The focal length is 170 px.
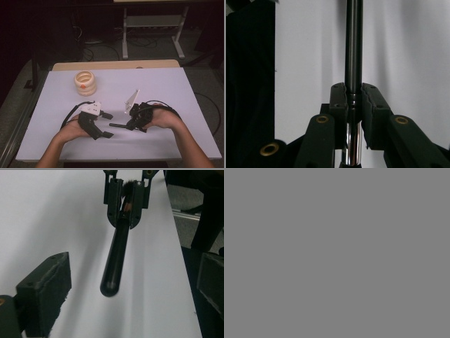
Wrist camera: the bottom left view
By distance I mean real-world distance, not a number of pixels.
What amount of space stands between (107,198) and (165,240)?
136 millimetres

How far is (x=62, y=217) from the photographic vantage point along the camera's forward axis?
25.1 centimetres

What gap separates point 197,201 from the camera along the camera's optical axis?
48.71 inches

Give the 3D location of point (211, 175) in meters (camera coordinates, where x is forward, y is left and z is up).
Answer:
(0.311, -0.193, 0.154)

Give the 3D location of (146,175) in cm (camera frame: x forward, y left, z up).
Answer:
(13.4, -2.9, 6.4)

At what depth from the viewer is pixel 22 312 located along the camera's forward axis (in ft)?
0.212

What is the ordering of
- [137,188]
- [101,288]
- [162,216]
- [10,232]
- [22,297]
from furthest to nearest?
[162,216] > [10,232] > [137,188] > [101,288] > [22,297]

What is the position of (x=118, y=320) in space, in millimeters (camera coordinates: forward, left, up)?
(172, -7, -68)

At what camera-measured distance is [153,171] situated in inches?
5.24

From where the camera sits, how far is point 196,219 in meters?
1.118

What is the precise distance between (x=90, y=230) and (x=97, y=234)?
1.2 centimetres

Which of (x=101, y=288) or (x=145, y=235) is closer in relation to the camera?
(x=101, y=288)

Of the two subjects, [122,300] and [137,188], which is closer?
[137,188]

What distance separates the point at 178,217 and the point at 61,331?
112.0cm

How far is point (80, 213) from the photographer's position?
0.855ft

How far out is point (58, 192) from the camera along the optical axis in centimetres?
28.6

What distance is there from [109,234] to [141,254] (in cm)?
5.5

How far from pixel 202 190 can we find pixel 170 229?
127 millimetres

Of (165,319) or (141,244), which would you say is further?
(141,244)

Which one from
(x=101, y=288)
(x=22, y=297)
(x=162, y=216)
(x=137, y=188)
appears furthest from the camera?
(x=162, y=216)

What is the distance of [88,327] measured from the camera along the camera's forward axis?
165 mm

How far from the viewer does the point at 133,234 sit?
248 mm
